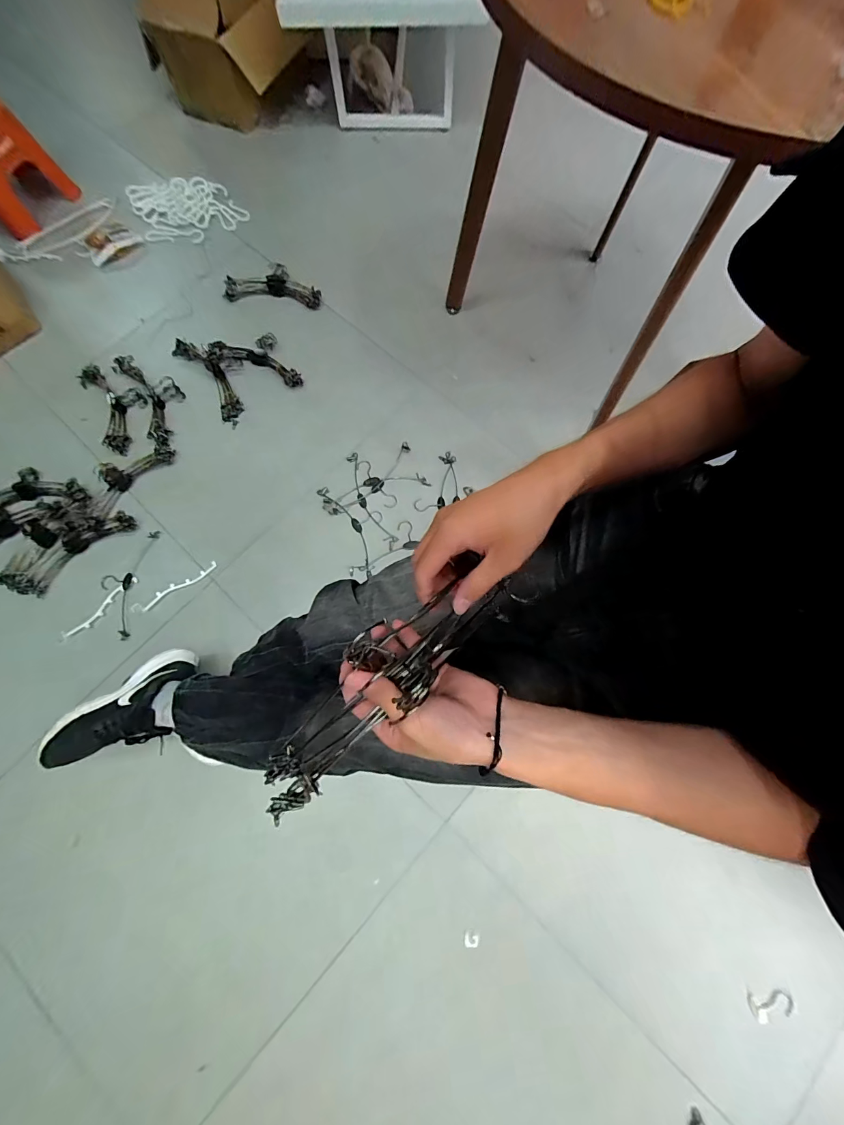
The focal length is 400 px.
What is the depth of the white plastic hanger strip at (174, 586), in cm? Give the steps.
Edges: (141, 608), (216, 565)
Actual size ≈ 21.2 cm
Size in pixels = √((216 − 141)² + (608 − 565)²) = 86 px
Depth = focal length × actual size / size in pixels = 400 × 21.2 / 86 = 98.6 cm
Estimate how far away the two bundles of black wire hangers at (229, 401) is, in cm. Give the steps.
Edges: (176, 339), (235, 426)
Actual size ≈ 29.2 cm
Size in pixels = √((235 − 176)² + (426 − 339)²) = 105 px
Depth = focal length × actual size / size in pixels = 400 × 29.2 / 105 = 111.2 cm
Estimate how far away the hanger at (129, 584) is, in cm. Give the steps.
Edges: (153, 531), (120, 639)
Actual size ≈ 27.9 cm
Size in pixels = √((153 − 120)² + (639 − 531)²) = 113 px
Depth = focal length × actual size / size in pixels = 400 × 27.9 / 113 = 98.8 cm
